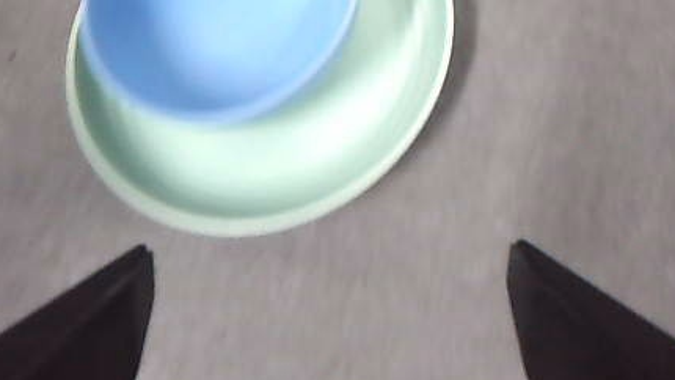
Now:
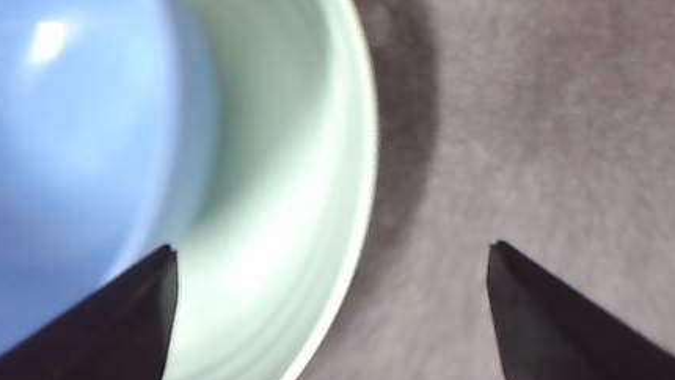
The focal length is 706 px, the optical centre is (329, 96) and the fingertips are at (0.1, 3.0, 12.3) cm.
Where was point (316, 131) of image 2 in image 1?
[397, 47]
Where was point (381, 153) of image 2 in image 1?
[448, 66]
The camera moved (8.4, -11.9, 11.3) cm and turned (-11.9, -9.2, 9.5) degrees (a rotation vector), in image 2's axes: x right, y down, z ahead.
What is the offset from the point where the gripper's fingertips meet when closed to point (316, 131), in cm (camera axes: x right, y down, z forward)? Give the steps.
Same point in image 1: (397, 47)
Lens distortion: small
With the camera's turn undone = (397, 47) rotated by (11.9, 9.2, -9.5) degrees = (497, -129)
Parallax in y = -129 − 131 = -260 px
Pixels from centre = -129 − 96 = -225 px
Depth = (focal length × move down − pixels from centre × move ahead) / parallax = (706 × (-11.9) − (-225) × 11.3) / (-260) = (-8401.4 − (-2542.5)) / (-260) = -5858.9 / (-260) = 22.5 cm
Right of the camera = (x − centre x) × depth / focal length = (316 − 329) × 22.5 / 706 = -0.4 cm
Down from the camera = (y − centre y) × depth / focal length = (131 − 96) × 22.5 / 706 = 1.1 cm
Offset = (right, down, depth) − fingertips = (-0.4, 1.1, 22.5) − (0.1, 3.0, 12.3) = (-0.5, -1.9, 10.2) cm
If I closed now, would that point be between the fingertips? no
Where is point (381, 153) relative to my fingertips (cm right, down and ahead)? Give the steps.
Same point in image 1: (448, 66)
Lens distortion: small
With the camera's turn undone = (448, 66) rotated by (11.9, 9.2, -9.5) degrees = (555, -119)
Parallax in y = -119 − 153 = -272 px
Pixels from centre = -119 − 96 = -215 px
Depth = (focal length × move down − pixels from centre × move ahead) / parallax = (706 × (-11.9) − (-215) × 11.3) / (-272) = (-8401.4 − (-2429.5)) / (-272) = -5971.9 / (-272) = 22.0 cm
Right of the camera = (x − centre x) × depth / focal length = (381 − 329) × 22.0 / 706 = 1.6 cm
Down from the camera = (y − centre y) × depth / focal length = (153 − 96) × 22.0 / 706 = 1.8 cm
Offset = (right, down, depth) − fingertips = (1.6, 1.8, 22.0) − (0.1, 3.0, 12.3) = (1.5, -1.2, 9.7) cm
If I closed now, would that point be between the fingertips? no
